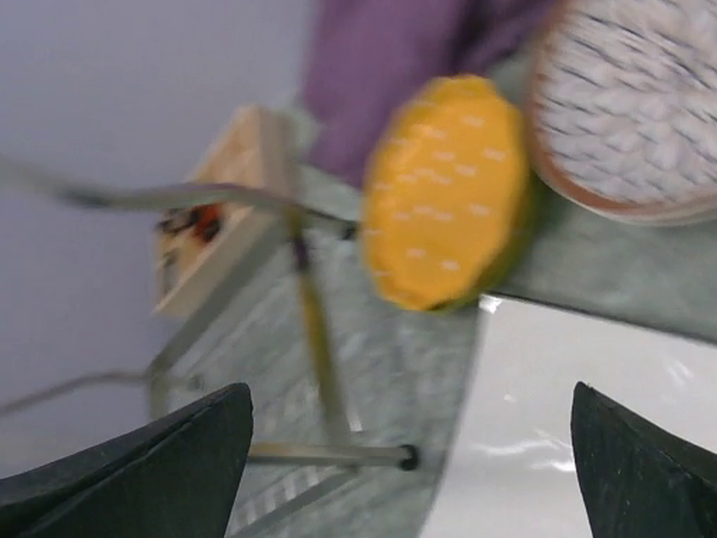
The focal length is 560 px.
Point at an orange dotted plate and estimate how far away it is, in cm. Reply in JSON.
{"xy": [447, 204], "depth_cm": 46.7}
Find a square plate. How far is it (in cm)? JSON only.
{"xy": [506, 528], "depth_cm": 39.6}
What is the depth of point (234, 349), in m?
0.751
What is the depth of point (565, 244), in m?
0.413
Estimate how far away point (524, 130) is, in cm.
40.0
